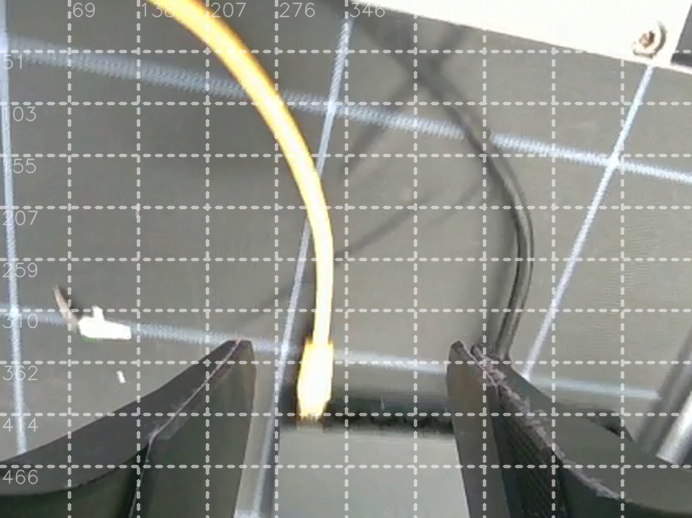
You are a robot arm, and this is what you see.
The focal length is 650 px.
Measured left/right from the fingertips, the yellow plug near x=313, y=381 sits 18 millimeters left.
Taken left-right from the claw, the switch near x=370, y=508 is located 6 millimeters right.
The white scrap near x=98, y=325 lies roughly 155 millimeters from the fingertips.
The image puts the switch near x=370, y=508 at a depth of 292 millimeters.
